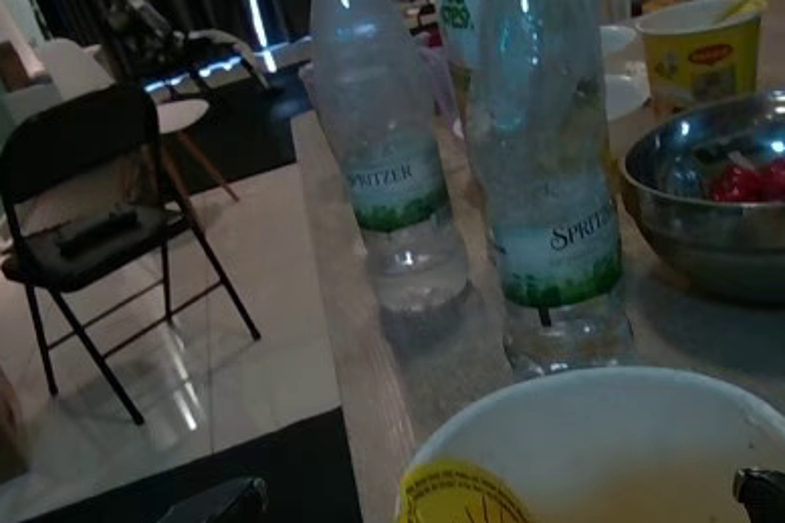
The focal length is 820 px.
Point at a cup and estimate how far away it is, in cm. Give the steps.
Position in the image: (699, 43)
Edge pixels: (649, 66), (757, 41)
Size in the image = √((757 − 649)² + (66 − 41)²) = 111 px
True size ≈ 7.1 cm
Depth = focal length × true size / size in the image = 820 × 7.1 / 111 = 52.5 cm
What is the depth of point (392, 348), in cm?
48.3
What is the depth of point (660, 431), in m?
0.222
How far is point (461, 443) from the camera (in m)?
0.216
